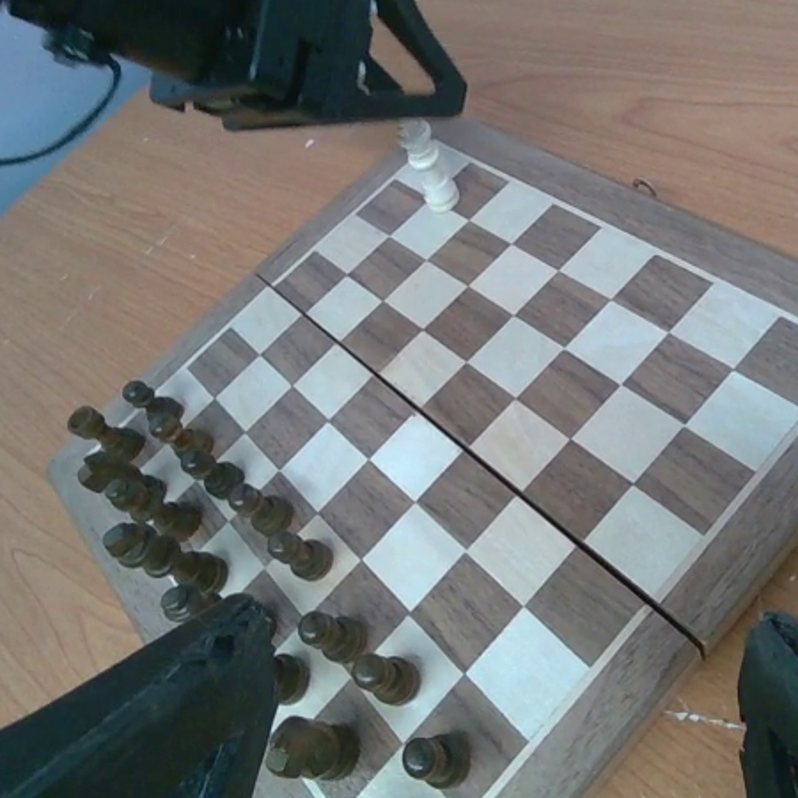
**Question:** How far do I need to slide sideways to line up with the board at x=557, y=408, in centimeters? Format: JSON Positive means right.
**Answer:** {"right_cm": 1.8}

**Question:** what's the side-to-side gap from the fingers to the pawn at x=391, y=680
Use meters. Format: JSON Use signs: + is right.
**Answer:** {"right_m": -0.039}

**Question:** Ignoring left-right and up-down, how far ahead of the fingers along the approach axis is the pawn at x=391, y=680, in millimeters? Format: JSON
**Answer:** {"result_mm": 85}

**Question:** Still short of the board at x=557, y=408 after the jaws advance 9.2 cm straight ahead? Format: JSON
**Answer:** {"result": true}

